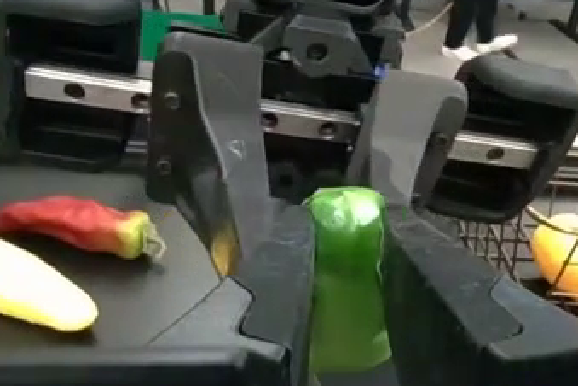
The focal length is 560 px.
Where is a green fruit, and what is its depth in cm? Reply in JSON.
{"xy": [350, 342], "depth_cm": 10.2}
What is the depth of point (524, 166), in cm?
19.3
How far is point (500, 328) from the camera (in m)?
0.06
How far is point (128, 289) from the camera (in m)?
0.39
